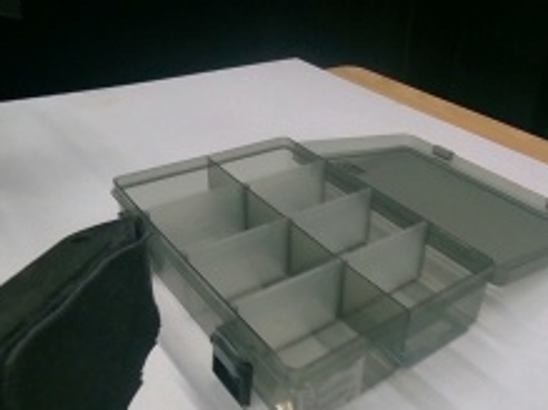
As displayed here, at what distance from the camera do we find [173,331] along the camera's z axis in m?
0.293

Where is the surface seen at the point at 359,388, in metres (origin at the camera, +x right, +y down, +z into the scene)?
(0.040, 0.084, 0.247)

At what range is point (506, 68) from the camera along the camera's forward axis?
146.2cm

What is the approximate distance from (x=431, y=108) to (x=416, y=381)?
1.463 ft

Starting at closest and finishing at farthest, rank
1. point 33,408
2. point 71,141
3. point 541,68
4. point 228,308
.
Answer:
point 33,408 → point 228,308 → point 71,141 → point 541,68

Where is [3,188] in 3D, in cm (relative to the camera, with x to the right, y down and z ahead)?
(-19.4, -1.2, 42.8)

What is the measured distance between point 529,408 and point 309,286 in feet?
0.392

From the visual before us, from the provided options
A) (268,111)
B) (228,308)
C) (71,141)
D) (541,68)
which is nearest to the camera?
(228,308)

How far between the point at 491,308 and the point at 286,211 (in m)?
0.148

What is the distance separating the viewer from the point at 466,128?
576 mm

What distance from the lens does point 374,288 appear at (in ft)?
0.846

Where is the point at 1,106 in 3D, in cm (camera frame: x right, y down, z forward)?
(-25.8, -9.5, 56.5)

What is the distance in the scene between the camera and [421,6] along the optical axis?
1.478 meters

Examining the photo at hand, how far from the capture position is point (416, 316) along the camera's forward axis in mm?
242

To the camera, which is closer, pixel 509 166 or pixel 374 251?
pixel 374 251

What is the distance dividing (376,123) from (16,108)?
350 mm

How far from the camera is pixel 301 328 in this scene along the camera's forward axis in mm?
280

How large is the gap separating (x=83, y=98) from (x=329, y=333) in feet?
1.368

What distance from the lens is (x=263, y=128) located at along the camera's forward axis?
0.533 metres

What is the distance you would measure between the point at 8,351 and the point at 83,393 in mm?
16

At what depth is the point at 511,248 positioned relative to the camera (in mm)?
340

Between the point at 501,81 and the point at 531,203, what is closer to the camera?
the point at 531,203

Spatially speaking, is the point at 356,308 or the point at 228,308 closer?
the point at 228,308
